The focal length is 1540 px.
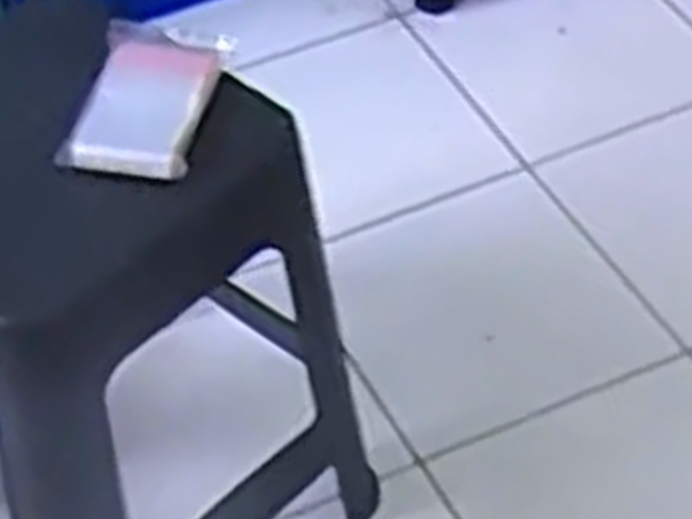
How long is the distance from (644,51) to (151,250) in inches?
37.89

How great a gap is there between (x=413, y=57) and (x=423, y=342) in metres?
0.39

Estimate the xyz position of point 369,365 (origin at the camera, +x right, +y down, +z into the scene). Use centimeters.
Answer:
(2.2, 10.4, 152.5)

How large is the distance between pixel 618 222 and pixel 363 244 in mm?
271

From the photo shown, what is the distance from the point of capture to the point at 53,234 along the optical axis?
1.04m

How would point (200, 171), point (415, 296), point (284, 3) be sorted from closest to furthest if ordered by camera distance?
point (200, 171) → point (415, 296) → point (284, 3)

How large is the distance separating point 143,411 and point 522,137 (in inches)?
22.13

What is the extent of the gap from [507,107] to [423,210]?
0.18m

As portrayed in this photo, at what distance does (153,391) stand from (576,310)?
0.45 meters

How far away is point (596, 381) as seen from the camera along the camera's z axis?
1.53 m

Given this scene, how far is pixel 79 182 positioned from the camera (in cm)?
104.8

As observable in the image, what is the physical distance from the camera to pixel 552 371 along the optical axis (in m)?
1.55

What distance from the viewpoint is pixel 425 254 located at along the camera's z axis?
5.377 feet

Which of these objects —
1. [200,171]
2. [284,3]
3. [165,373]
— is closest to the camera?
[200,171]

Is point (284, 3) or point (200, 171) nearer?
point (200, 171)

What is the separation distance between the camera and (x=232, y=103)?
3.536 ft

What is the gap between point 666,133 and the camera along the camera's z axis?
5.781ft

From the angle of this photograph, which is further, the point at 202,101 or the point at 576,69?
the point at 576,69

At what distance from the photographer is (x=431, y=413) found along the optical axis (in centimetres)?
149.5

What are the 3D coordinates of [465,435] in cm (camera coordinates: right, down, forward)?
(11.3, 16.7, 147.8)

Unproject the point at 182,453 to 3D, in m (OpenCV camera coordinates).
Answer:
(-0.156, 0.185, 1.461)

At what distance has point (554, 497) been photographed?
1389mm

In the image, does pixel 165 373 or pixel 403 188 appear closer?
pixel 165 373
